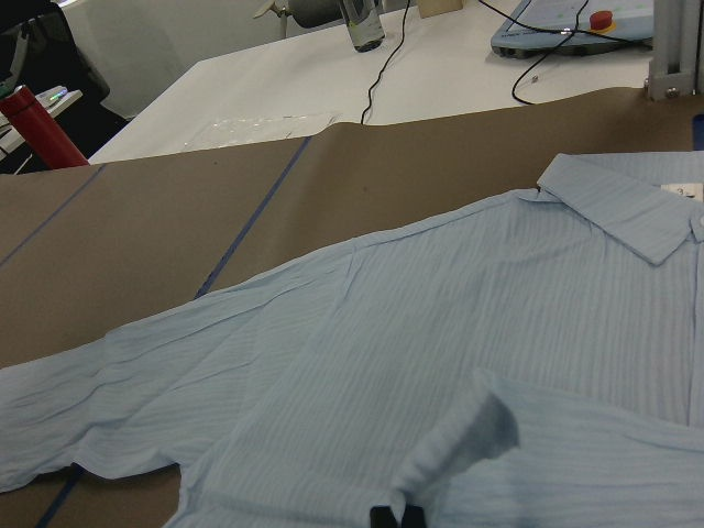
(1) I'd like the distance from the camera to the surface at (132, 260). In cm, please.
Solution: 56.6 centimetres
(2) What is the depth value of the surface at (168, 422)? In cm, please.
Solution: 37.1 centimetres
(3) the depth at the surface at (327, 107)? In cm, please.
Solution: 93.0 centimetres
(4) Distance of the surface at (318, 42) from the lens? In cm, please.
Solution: 121.8 centimetres
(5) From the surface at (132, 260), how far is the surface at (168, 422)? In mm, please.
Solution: 255 millimetres
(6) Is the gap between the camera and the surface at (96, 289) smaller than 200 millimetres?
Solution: no
